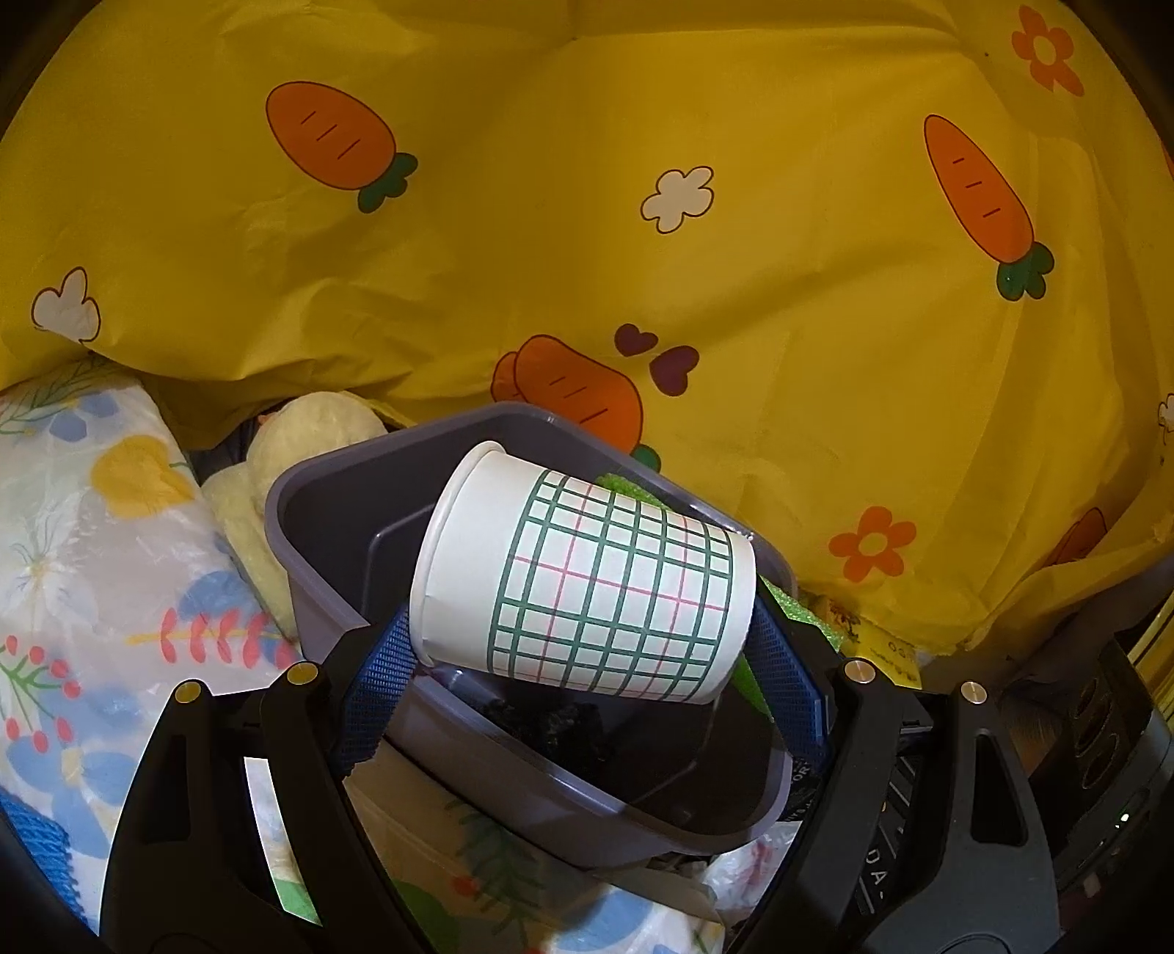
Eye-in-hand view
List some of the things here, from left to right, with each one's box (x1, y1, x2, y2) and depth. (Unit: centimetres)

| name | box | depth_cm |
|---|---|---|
| cream plush toy | [203, 392, 387, 640] | 28.6 |
| gray plastic bin | [265, 403, 795, 662] | 20.6 |
| blue woven fabric | [331, 606, 417, 775] | 7.6 |
| blue woven fabric | [744, 597, 830, 771] | 7.4 |

